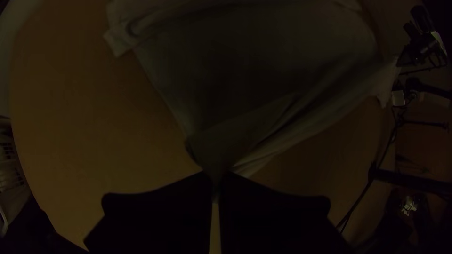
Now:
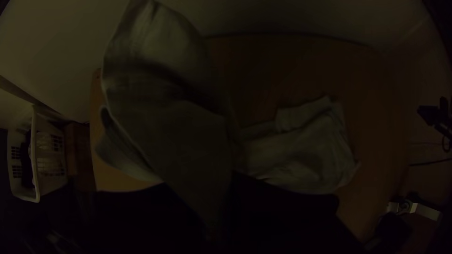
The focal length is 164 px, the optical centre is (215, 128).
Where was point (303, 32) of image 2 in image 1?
out of view
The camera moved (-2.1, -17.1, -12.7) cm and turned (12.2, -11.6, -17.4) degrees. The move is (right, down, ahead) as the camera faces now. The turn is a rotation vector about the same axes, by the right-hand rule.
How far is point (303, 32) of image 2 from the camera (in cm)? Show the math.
Same point in image 1: out of view, so can't triangulate
Depth by eye: about 41.3 cm
